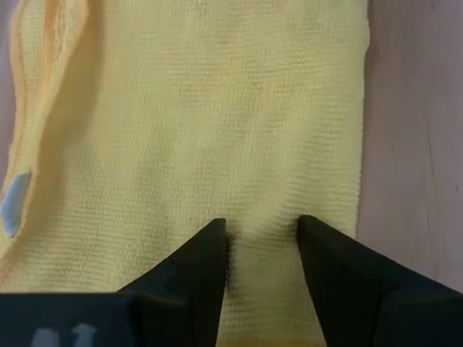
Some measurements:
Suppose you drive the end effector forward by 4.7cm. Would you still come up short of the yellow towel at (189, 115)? no
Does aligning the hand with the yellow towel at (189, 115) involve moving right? no
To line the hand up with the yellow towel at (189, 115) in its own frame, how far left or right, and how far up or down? left by 2.7cm; up by 3.6cm
